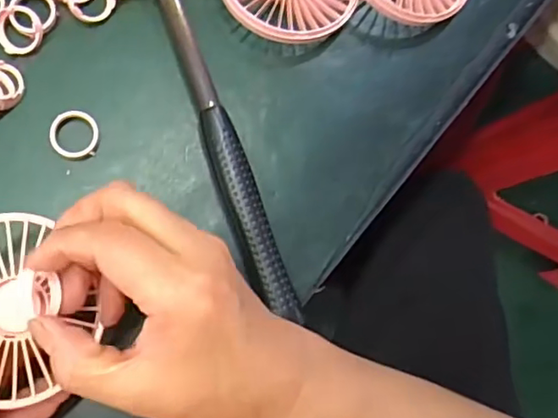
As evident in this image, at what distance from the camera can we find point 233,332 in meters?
0.241

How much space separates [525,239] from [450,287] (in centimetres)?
55.6

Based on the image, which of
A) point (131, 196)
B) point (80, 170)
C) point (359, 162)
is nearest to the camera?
point (131, 196)

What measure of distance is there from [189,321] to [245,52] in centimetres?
20.0

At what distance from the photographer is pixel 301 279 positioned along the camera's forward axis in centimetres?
35.3

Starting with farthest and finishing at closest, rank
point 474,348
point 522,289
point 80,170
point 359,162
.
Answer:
point 522,289 → point 474,348 → point 359,162 → point 80,170

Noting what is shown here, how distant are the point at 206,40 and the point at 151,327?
7.96 inches

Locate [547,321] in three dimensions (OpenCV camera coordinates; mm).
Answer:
(574, 240, 1398)

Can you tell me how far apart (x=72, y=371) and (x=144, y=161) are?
5.81 inches

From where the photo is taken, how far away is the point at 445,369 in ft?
2.023

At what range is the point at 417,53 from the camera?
0.398 m

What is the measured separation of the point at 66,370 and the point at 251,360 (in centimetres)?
7.4

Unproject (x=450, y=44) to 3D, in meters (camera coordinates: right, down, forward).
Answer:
(0.110, -0.107, 0.403)

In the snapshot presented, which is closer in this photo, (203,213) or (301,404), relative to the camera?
(301,404)

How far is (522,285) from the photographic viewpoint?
137.3 centimetres

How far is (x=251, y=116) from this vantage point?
374 mm

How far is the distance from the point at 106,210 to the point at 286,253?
13.4cm

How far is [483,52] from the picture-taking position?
0.409 m

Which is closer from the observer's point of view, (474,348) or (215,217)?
(215,217)

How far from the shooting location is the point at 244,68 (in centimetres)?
37.4

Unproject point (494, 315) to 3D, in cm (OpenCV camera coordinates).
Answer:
(20.7, 10.2, 62.3)

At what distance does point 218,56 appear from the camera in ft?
1.218

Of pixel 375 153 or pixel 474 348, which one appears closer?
pixel 375 153
